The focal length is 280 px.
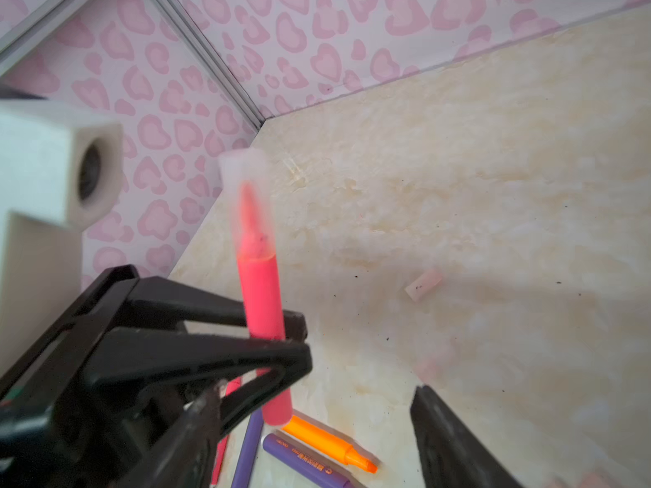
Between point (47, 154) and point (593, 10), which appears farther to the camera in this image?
point (593, 10)

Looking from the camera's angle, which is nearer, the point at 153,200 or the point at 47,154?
the point at 47,154

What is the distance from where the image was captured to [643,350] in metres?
0.193

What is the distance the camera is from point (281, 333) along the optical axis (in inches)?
4.71

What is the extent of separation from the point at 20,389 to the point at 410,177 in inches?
14.98

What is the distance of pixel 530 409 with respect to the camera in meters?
0.204

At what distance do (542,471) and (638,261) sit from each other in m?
0.159

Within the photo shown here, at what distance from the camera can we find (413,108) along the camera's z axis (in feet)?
1.467

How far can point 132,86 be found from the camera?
584 millimetres

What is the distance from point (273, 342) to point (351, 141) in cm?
43.4

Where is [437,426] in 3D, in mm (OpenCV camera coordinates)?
(30, 46, 75)

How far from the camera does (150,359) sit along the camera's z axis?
95 millimetres

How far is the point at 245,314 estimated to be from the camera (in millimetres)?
126

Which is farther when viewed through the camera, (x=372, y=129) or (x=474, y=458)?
(x=372, y=129)

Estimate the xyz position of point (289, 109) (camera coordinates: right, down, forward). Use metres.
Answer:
(-0.097, -0.334, 0.736)

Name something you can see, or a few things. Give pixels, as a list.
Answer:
- clear pen cap [248,196]

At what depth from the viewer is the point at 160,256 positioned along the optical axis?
0.660m

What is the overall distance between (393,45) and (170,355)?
57.9 cm
